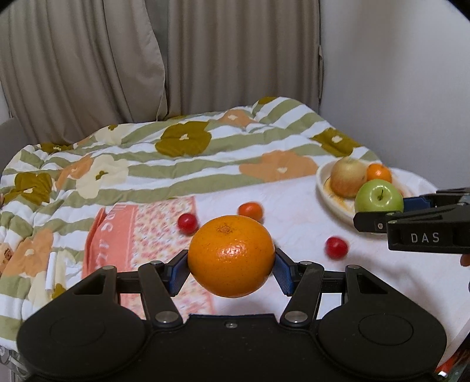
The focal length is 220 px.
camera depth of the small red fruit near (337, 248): 26.3 cm
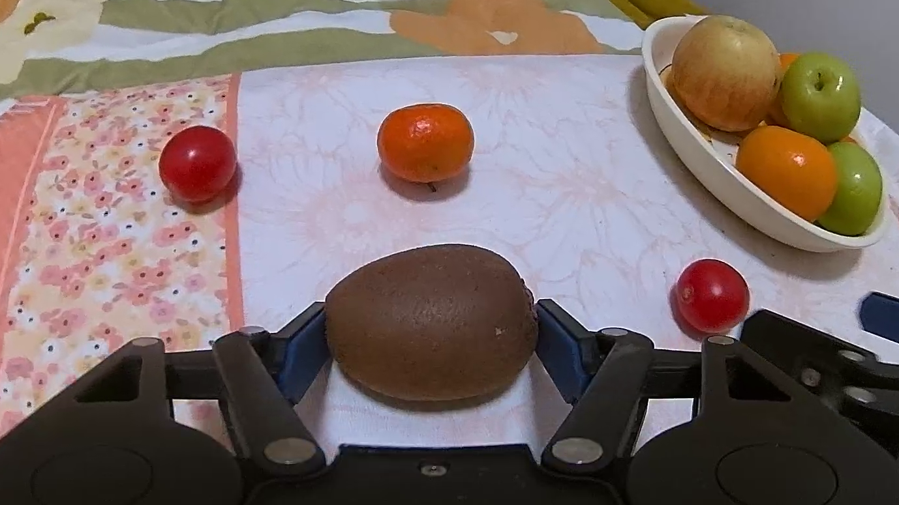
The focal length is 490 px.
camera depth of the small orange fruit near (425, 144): 18.6 cm
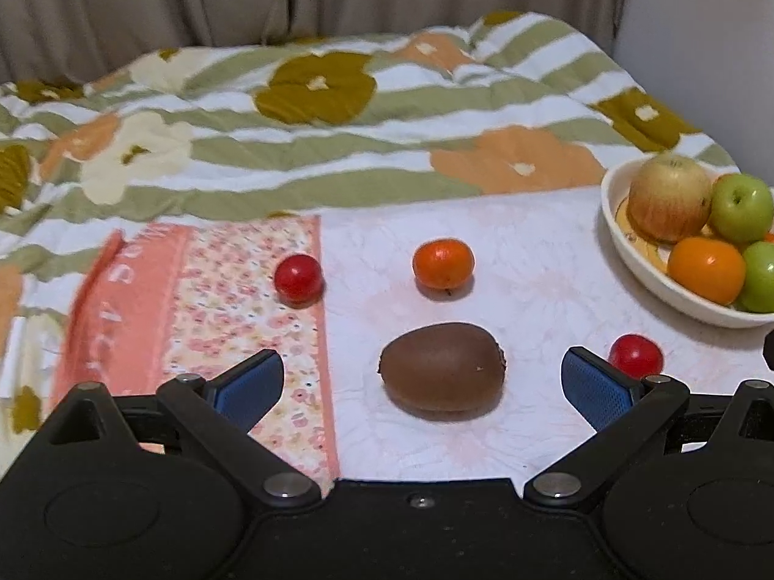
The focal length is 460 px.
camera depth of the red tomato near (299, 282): 27.9 cm
